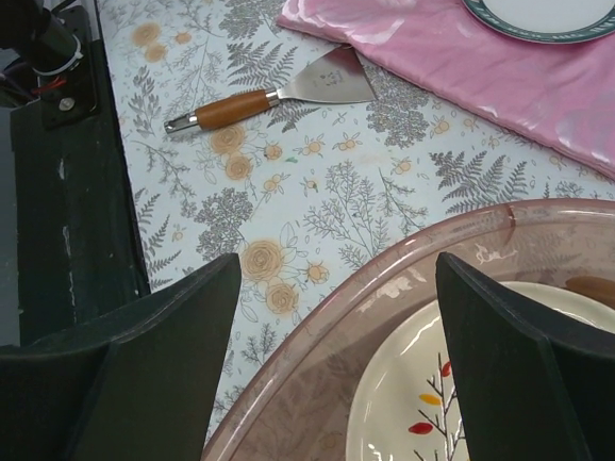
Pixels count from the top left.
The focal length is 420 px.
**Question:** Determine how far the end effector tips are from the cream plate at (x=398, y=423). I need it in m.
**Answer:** 0.156m

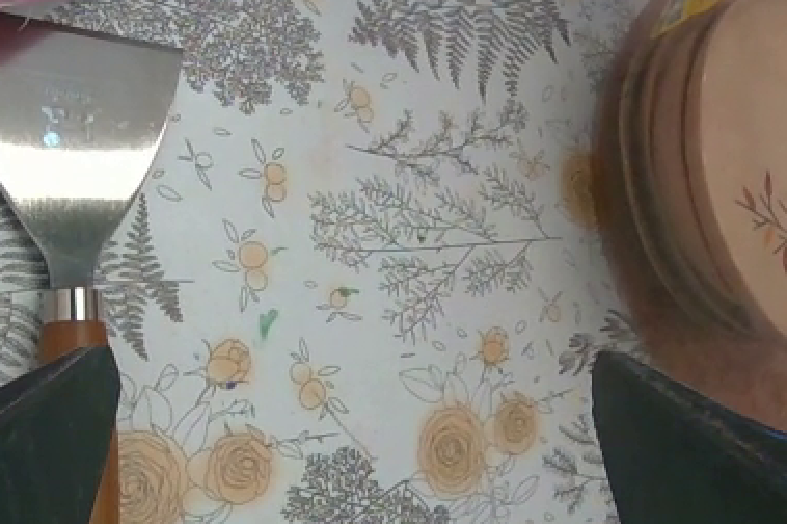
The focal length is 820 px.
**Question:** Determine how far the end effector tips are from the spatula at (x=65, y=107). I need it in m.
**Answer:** 0.189m

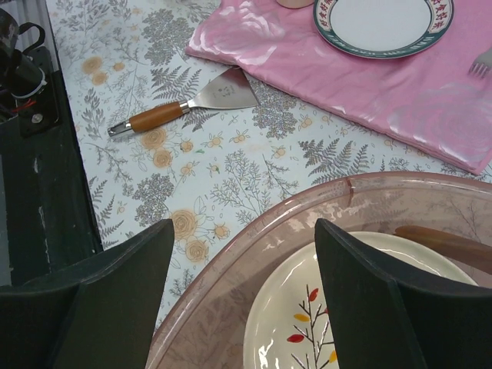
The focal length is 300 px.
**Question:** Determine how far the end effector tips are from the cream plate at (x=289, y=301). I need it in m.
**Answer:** 0.150m

